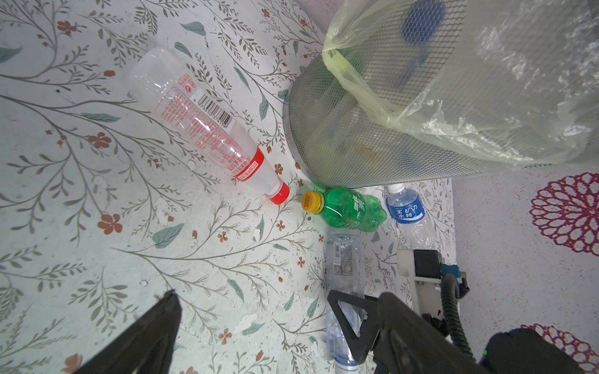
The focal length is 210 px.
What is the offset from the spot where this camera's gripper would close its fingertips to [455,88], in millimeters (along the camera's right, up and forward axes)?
(121, 115, 54)

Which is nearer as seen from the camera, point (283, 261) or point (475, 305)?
point (283, 261)

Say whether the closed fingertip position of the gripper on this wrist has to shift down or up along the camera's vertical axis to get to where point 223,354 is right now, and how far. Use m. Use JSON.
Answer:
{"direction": "down", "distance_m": 0.126}

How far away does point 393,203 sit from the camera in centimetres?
44.6

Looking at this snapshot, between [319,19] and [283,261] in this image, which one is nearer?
[283,261]

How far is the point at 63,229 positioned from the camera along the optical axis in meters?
0.178

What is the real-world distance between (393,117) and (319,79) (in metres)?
0.125

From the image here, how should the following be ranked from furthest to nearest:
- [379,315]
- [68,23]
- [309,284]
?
[309,284] > [68,23] > [379,315]

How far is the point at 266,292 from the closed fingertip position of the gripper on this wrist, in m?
0.195

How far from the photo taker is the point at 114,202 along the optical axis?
0.658ft

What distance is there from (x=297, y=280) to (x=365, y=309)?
9.4 cm

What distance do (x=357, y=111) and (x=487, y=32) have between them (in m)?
0.109

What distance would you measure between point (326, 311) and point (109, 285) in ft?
0.905

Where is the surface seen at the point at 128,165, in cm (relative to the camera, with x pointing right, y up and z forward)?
(-15.8, 1.9, 21.2)

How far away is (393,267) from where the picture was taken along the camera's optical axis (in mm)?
436

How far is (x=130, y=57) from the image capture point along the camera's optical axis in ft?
0.748

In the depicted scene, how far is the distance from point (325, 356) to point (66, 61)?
0.451 metres

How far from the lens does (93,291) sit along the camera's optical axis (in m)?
0.183

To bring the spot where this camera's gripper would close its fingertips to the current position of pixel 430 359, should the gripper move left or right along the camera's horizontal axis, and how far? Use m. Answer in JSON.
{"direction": "right", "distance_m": 0.047}

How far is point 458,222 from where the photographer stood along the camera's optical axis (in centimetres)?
73.7

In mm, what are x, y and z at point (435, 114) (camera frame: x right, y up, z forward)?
(120, 53, 167)

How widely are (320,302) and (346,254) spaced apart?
0.078 meters

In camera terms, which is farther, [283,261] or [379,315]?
[283,261]

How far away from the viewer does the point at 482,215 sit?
2.268 ft

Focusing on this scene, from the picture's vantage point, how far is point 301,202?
330mm

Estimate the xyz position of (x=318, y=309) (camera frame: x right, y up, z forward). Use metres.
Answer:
(0.050, -0.175, 0.313)

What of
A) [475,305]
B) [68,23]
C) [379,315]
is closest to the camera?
[379,315]
